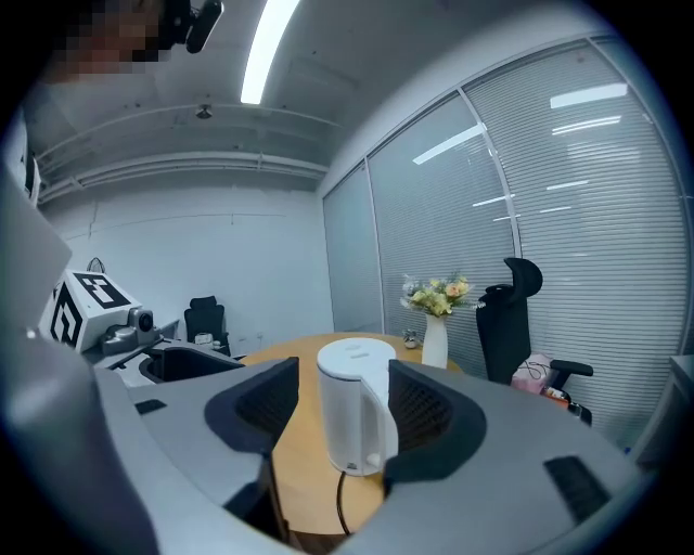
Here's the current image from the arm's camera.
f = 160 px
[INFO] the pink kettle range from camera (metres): No pink kettle visible.
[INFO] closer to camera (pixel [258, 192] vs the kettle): kettle
